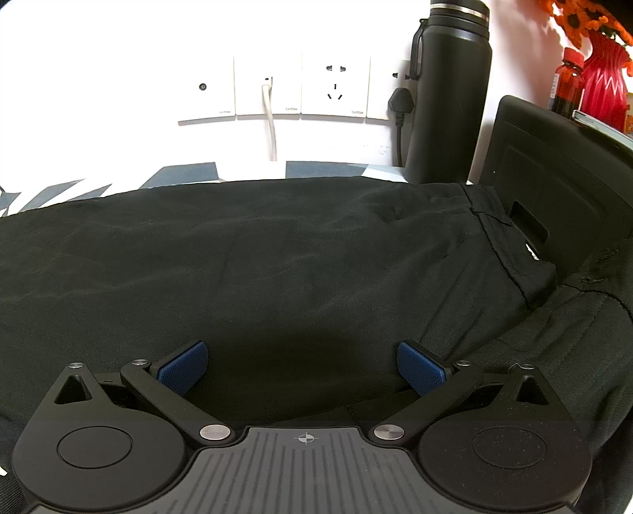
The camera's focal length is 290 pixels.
1. Judging from the image, how far is the black flask located at (449, 95) from the wall sockets located at (304, 84)? Tell me briefly.
Close to 7.2 inches.
2. Do you think the spot at (256, 219) or the spot at (154, 329) is closer to the camera? Answer in a sentence.
The spot at (154, 329) is closer.
3. How far from the camera would you say the spot at (435, 169) is? Tell me briefly.
Maybe 12.1 inches.
4. Distance from camera: which is greater, the wall sockets located at (304, 84) or the black flask located at (449, 95)? Tell me briefly.
the wall sockets
5. The spot at (454, 307) is how far from the camera? Tell me briefly.
Somewhere near 6.6 inches.
6. How far does the camera sit from the spot at (438, 38)? Answer in a sentence.
It's roughly 8.4 inches from the lens.
7. The spot at (342, 67) is how far from the camera? Tell me briefly.
Estimated at 12.2 inches.
8. What is the depth value of the spot at (436, 194)? Tell me briefly.
10.7 inches.
